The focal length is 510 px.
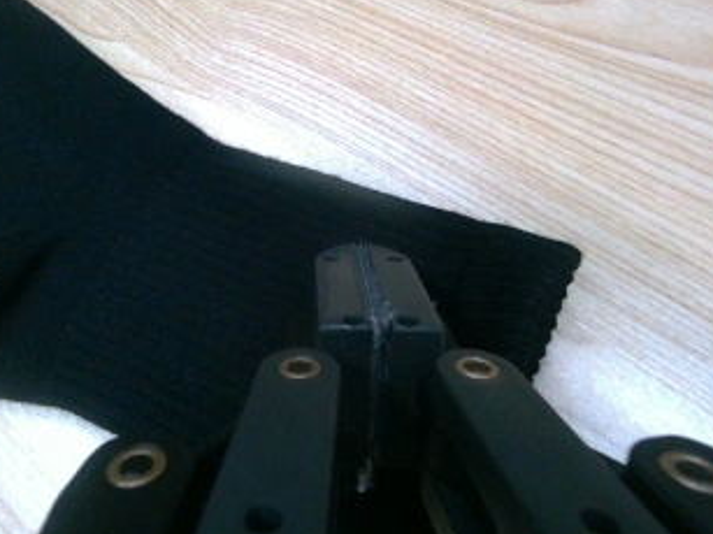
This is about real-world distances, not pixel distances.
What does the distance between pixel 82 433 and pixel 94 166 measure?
0.233 ft

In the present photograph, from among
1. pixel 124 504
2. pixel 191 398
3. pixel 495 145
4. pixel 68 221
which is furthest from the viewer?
pixel 495 145

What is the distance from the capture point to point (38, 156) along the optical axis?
13.2 centimetres

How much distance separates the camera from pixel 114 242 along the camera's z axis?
0.350 ft

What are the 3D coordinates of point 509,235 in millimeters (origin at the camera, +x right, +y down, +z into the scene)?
(30, -6, 102)

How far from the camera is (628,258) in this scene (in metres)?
0.122

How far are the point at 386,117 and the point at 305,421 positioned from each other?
0.099m

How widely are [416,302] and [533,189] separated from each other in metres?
0.063

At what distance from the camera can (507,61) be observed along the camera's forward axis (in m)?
0.146

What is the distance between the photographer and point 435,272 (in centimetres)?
10.0

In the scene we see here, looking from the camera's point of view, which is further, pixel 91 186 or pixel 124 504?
pixel 91 186

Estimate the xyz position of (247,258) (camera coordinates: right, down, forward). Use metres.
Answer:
(-0.022, -0.002, 0.102)

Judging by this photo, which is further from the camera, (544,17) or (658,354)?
(544,17)

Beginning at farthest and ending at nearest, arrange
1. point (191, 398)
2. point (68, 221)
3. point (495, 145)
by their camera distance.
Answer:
1. point (495, 145)
2. point (68, 221)
3. point (191, 398)

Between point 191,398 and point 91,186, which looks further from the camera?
point 91,186

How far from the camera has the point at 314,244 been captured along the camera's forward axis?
103mm

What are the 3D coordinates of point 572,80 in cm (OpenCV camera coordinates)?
(5.8, -5.1, 14.3)

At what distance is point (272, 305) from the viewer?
0.096m

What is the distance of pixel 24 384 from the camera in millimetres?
108

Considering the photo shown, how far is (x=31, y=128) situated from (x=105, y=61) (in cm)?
3.1

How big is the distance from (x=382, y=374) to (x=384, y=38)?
0.362 feet

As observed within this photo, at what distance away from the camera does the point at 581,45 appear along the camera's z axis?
148 mm

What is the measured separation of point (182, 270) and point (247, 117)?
0.058 meters
